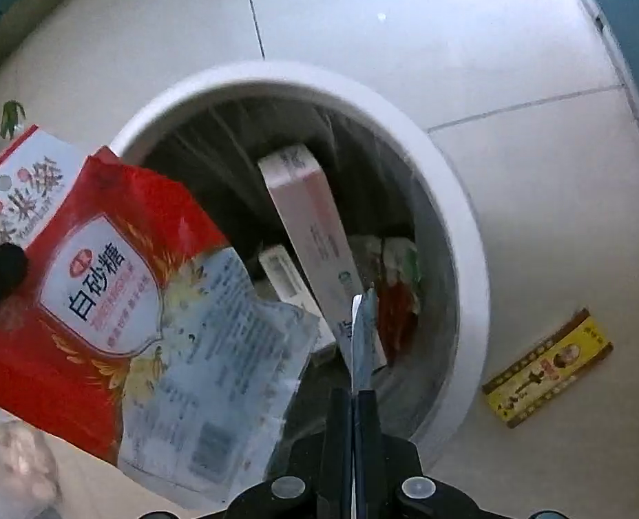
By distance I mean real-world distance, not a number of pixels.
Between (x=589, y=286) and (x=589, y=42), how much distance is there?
9.12 inches

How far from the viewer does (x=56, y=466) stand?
582mm

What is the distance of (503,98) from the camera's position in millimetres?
340

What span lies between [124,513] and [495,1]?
2.675 feet

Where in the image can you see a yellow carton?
(548, 369)

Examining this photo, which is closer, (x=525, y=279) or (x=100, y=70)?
(x=525, y=279)

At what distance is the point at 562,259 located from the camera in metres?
0.325

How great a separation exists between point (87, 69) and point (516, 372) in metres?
0.691

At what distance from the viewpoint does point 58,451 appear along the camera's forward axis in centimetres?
57.4

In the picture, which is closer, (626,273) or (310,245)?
(310,245)

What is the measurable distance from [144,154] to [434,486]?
0.187 metres

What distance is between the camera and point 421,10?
36.5 centimetres

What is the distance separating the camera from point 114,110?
511mm

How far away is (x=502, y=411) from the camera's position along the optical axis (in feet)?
1.121

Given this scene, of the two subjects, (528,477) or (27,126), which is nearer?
(528,477)

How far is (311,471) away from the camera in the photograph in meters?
0.087

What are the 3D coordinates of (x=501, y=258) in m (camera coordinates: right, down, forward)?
(0.156, -0.002, 0.346)

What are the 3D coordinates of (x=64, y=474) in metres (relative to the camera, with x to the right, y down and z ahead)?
(-0.453, 0.359, 0.574)
